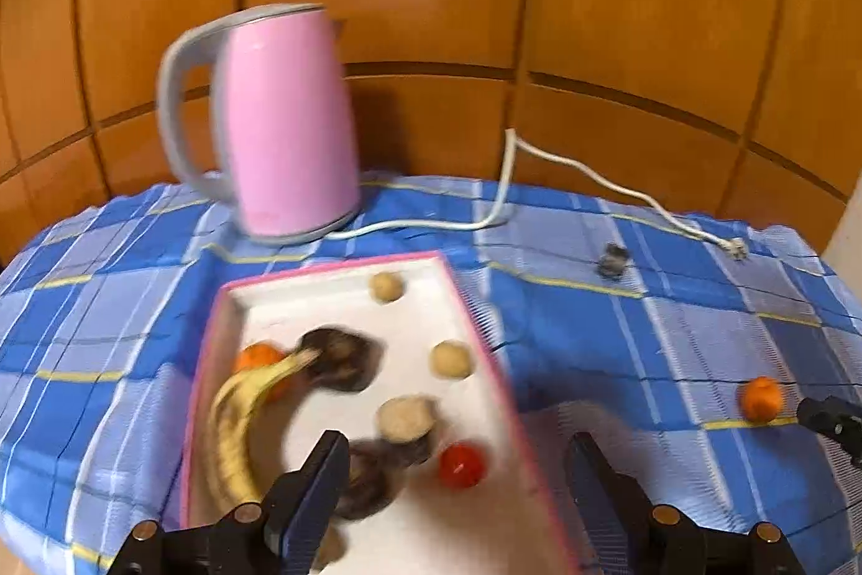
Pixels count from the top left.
1. Can I get the width of the red tomato located at <460, 463>? Tell me briefly.
Approximately 2.6 cm.
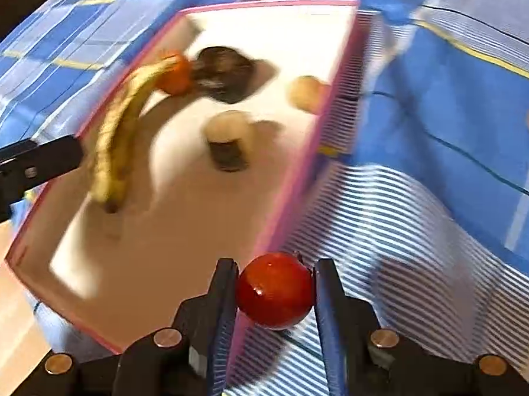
2. Can I get the width of the red fruit located at <274, 285>? Tell me briefly.
Approximately 2.6 cm.
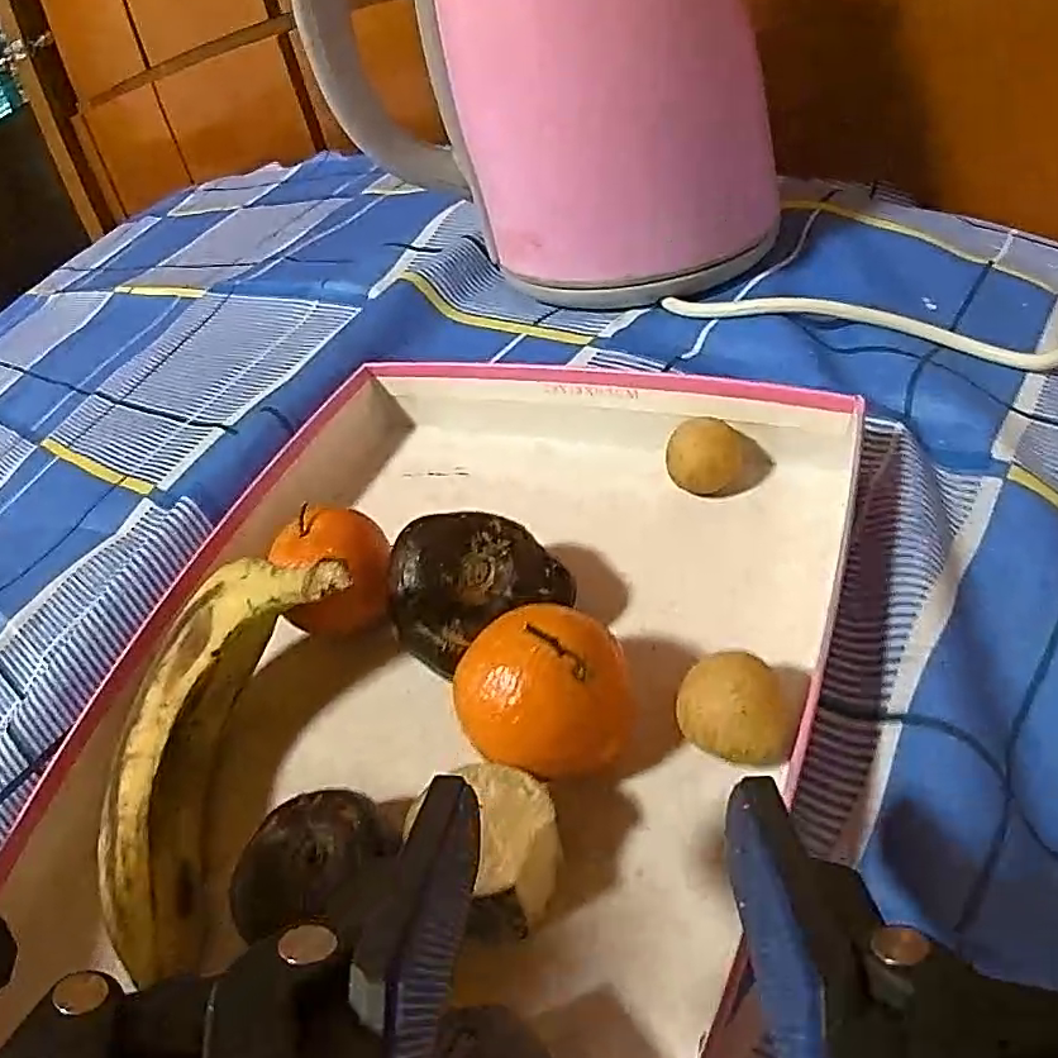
3. Can I get the width of the tangerine located at <543, 685>? Tell me briefly.
Approximately 4.0 cm.
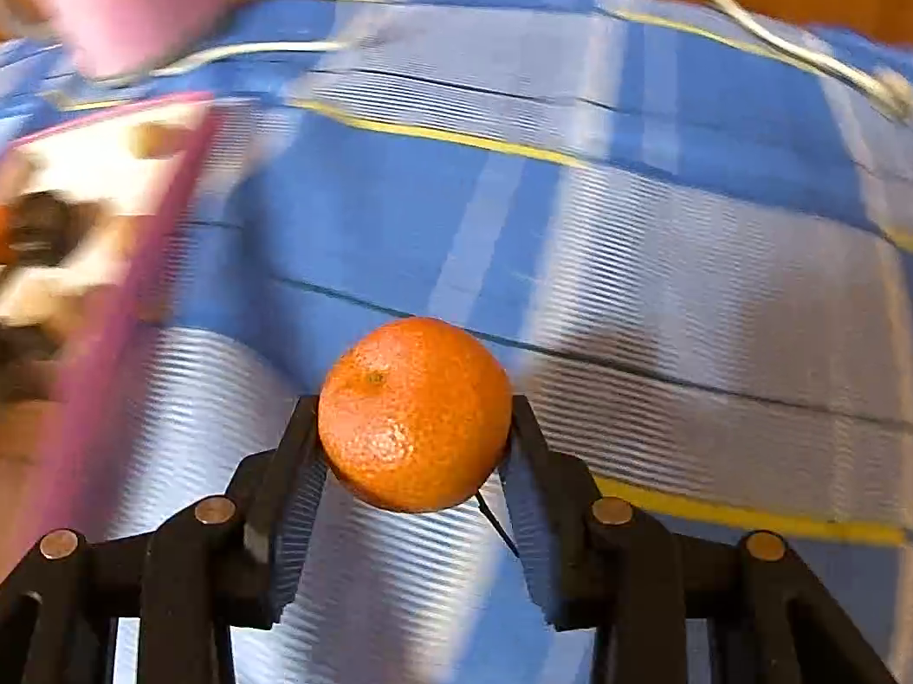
4. Can I get the width of the orange located at <415, 403>? Tell me briefly.
Approximately 3.9 cm.
